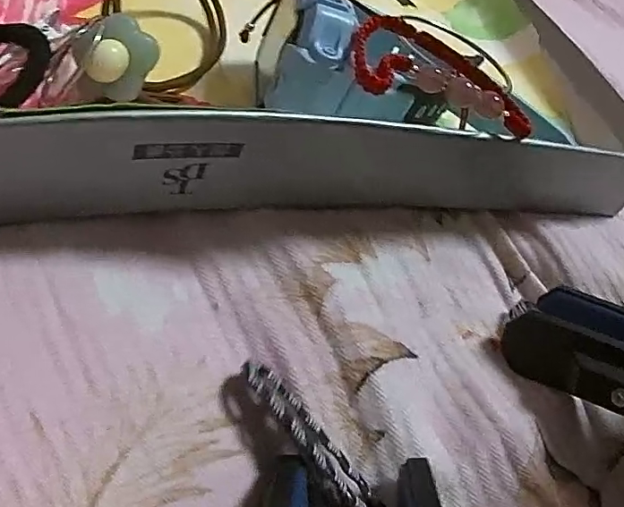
**Question:** How far away does the point at (326, 63) sit from the point where this was shot in cm? Roughly is fine.
**Answer:** 13cm

**Question:** The point at (290, 420) — depth in cm? Roughly is fine.
**Answer:** 10cm

**Question:** For my depth test, please say which of the surface at (602, 16) and the shallow white box at (183, 170) is the farther object.
**Answer:** the surface at (602, 16)

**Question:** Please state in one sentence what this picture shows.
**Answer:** The picture shows a shallow open box holding small accessories on a patterned pink fabric, with dark gripper parts visible in the foreground.

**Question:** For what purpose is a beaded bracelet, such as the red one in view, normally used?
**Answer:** Wearing on the wrist as jewellery.

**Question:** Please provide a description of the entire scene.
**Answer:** A shallow, pale box containing several small accessories, including a red beaded item and a flower-shaped ornament, rests on pink fabric with a brown leaf-like pattern. In the foreground, dark gripper parts are visible along with a black-and-white patterned strip.

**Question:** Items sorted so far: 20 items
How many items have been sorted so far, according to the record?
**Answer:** The record states that 20 items have been sorted so far.

